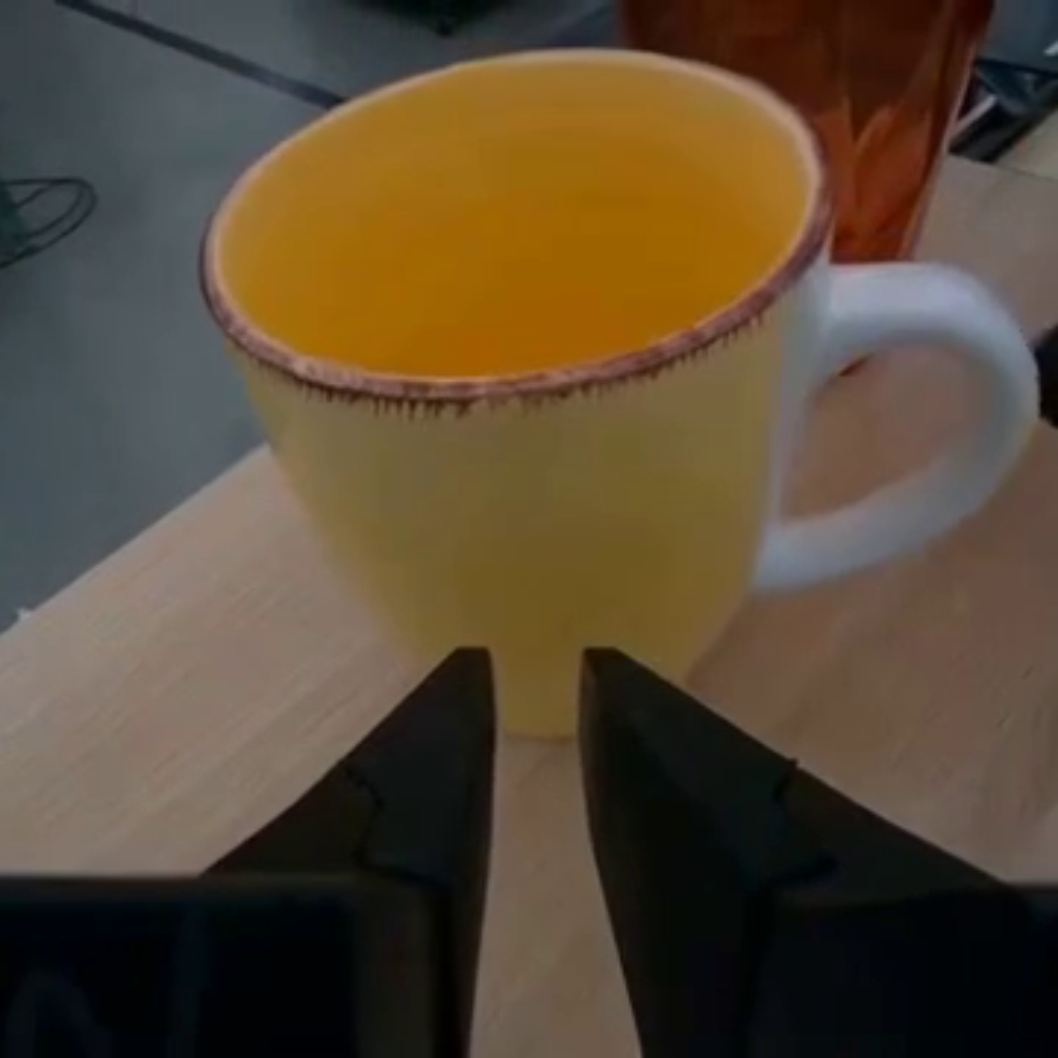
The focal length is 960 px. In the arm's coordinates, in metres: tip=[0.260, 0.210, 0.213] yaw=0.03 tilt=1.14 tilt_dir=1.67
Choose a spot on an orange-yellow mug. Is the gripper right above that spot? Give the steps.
Orange-yellow mug: at (539, 310)
Where the gripper would land: (594, 953)
Gap right in the image: about 0.003 m
Gap up in the image: about 0.080 m
Image right, in the arm's axes = (cos(yaw), sin(yaw)) = (cos(0.03), sin(0.03)) = (1.000, 0.030)
Image up, in the arm's axes = (-sin(yaw), cos(yaw)) = (-0.030, 1.000)
Move = gap right * image right + gap up * image up = 0.003 * (1.000, 0.030) + 0.080 * (-0.030, 1.000) = (0.001, 0.080) m
New position = tip + move = (0.260, 0.210) + (0.001, 0.080) = (0.261, 0.290) m
Distance to move = sqrt(0.001^2 + 0.080^2) = 0.080 m
Lined up (within 0.02 m)? 0.080 >= 0.02, so no
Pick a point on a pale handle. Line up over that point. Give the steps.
Pale handle: at (900, 307)
Where the gripper would land: (594, 953)
Gap right in the image: about 0.049 m
Gap up in the image: about 0.042 m
Image right, in the arm's axes = (cos(yaw), sin(yaw)) = (cos(0.03), sin(0.03)) = (1.000, 0.030)
Image up, in the arm's axes = (-sin(yaw), cos(yaw)) = (-0.030, 1.000)
Move = gap right * image right + gap up * image up = 0.049 * (1.000, 0.030) + 0.042 * (-0.030, 1.000) = (0.048, 0.043) m
New position = tip + move = (0.260, 0.210) + (0.048, 0.043) = (0.308, 0.253) m
Distance to move = sqrt(0.048^2 + 0.043^2) = 0.064 m
Lined up already (within 0.02 m)? 0.064 >= 0.02, so no
